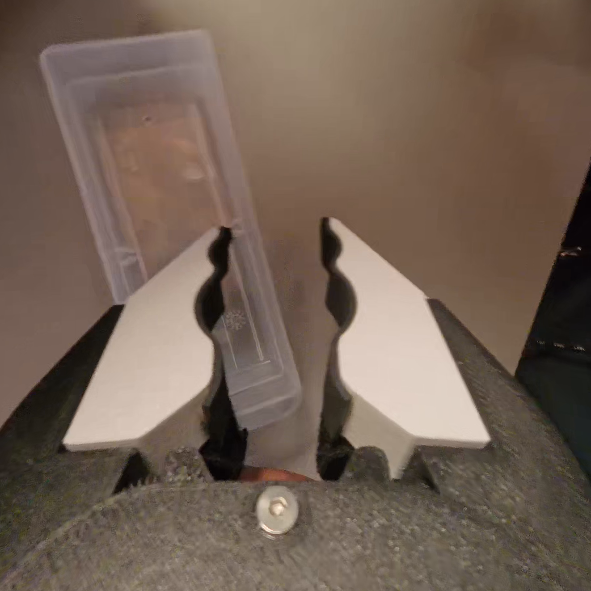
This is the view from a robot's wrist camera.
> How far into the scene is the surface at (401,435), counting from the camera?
6.7 cm
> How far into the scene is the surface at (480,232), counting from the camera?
20.8 cm
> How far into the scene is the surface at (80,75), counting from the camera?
12.7 cm
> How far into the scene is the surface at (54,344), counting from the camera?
15.2 cm
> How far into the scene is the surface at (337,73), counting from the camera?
17.6 cm
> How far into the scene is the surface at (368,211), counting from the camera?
18.7 cm
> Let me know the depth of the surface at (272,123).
16.9 cm
